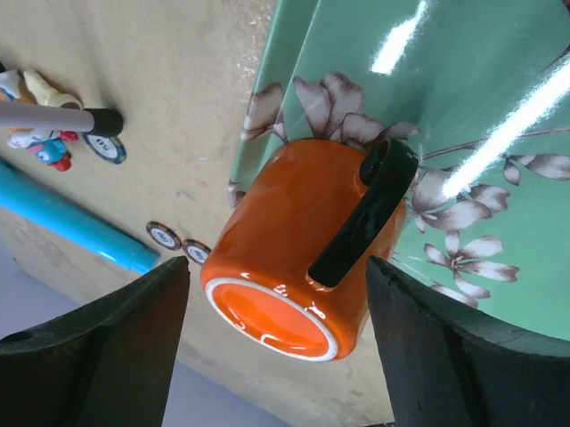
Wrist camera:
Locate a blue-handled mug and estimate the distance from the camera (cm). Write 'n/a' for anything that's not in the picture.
n/a

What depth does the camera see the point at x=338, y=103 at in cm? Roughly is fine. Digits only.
18

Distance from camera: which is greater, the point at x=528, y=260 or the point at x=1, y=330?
point at x=1, y=330

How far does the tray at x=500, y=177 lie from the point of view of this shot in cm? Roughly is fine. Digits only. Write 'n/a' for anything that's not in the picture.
17

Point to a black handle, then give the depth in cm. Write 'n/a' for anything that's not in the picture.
x=362, y=213, 15 centimeters

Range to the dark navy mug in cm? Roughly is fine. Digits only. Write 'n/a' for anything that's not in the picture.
n/a

